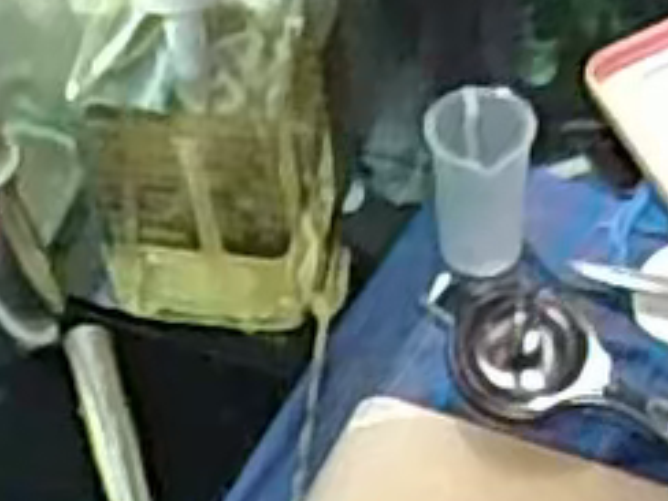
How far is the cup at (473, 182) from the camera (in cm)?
87.0
